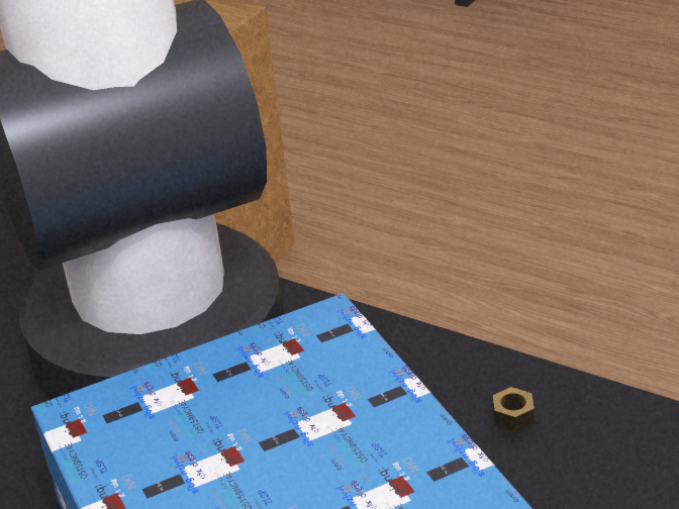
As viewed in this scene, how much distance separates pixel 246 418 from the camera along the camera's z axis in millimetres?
573

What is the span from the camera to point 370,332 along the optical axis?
0.61m

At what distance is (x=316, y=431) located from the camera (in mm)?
562

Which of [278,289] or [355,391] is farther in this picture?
[278,289]

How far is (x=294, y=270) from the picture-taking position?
221.2 cm

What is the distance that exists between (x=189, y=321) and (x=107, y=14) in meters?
0.17

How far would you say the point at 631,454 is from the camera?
620mm

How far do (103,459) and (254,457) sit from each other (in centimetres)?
6.5

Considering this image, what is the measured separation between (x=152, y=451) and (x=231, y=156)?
0.15m

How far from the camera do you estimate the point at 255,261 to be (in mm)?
715

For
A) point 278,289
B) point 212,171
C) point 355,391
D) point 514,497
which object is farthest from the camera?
point 278,289

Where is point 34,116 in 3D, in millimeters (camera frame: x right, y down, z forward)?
(-136, -61, 586)

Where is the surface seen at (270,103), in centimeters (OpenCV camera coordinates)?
(-11.0, -24.1, 209.1)

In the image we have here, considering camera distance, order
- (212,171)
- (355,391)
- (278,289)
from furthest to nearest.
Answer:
(278,289), (212,171), (355,391)

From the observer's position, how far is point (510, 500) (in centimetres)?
52.0

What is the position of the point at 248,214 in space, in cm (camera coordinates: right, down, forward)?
(-14.7, -6.4, 211.7)

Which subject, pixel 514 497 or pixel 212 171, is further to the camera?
pixel 212 171

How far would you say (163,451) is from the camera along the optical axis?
560 mm

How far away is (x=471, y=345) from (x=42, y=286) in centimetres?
23.3

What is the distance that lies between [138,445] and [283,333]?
0.304 feet

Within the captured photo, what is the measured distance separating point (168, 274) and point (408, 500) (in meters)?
0.19

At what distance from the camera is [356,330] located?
0.62 metres

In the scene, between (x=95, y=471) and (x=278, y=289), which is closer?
(x=95, y=471)
